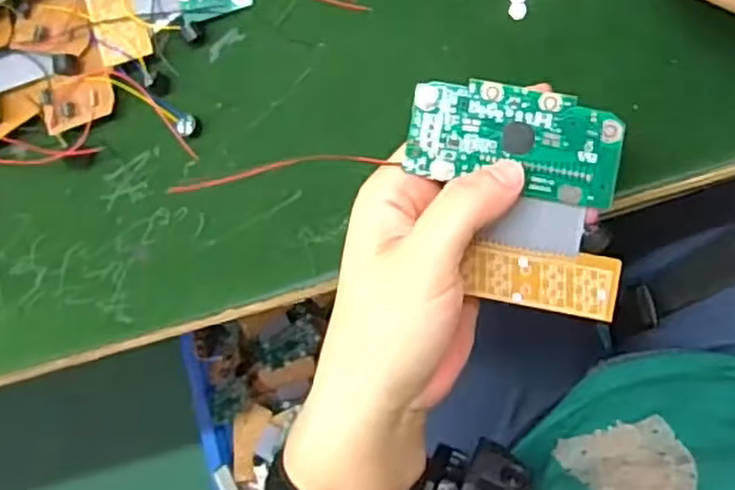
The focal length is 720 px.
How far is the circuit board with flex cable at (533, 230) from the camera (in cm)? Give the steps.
Endpoints: (513, 85), (513, 305)
Physical size ≈ 9.0 cm
Size in the image = 305 − 85 = 220 px
Depth = focal length × physical size / size in the image = 720 × 9.0 / 220 = 29.5 cm
